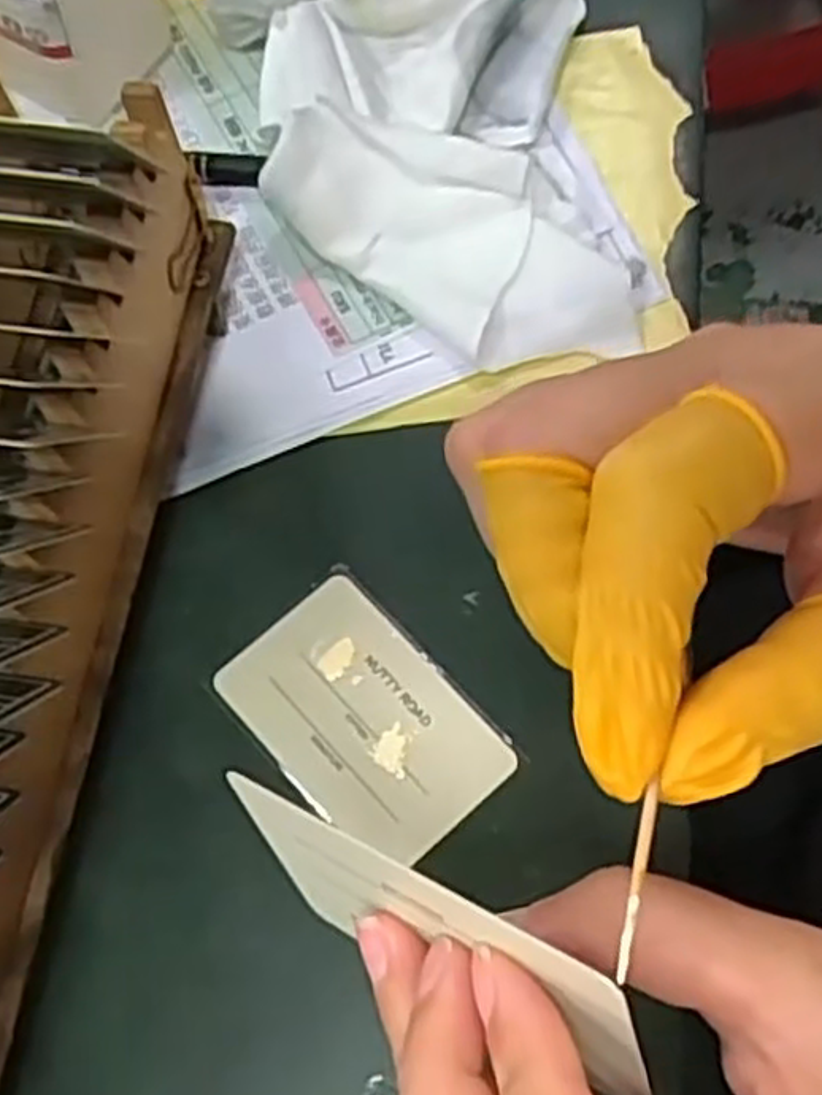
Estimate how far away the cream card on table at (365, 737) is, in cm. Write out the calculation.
Opposite edges: (271, 626), (457, 826)
Physical size ≈ 8.4 cm
Apparent size = √((457 − 271)² + (826 − 626)²) = 273 px
Focal length ≈ 1060 px
Depth = focal length × physical size / apparent size = 1060 × 8.4 / 273 = 32.6 cm
